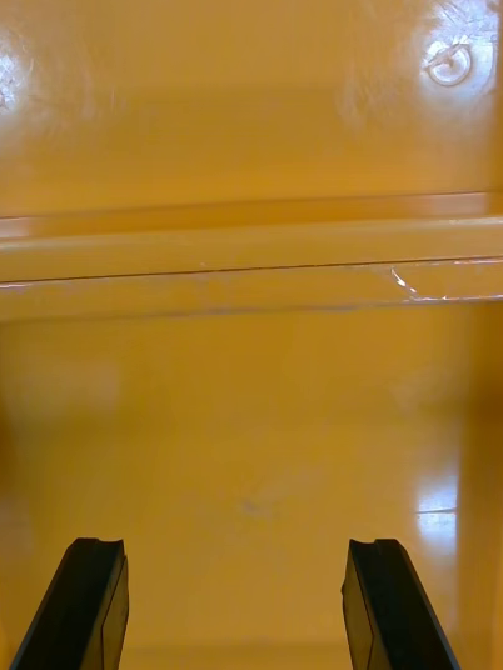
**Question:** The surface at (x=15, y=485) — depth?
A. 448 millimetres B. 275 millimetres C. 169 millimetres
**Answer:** B.

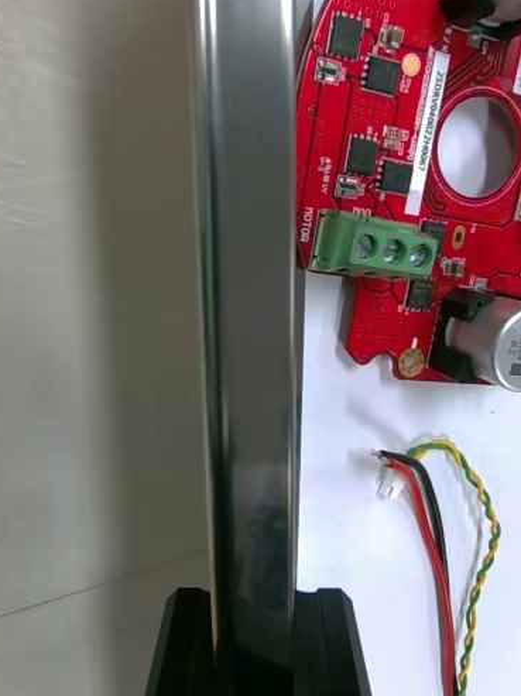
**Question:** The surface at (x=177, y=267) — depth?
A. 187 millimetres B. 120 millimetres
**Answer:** B.

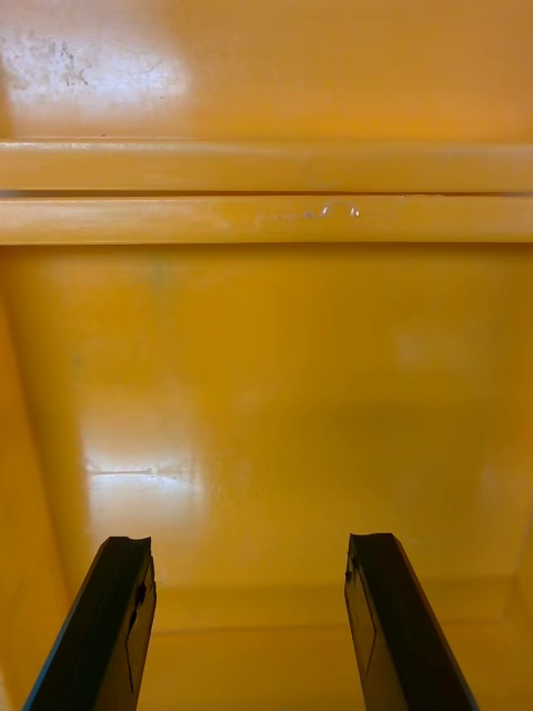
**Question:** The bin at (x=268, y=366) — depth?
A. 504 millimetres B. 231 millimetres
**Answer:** B.

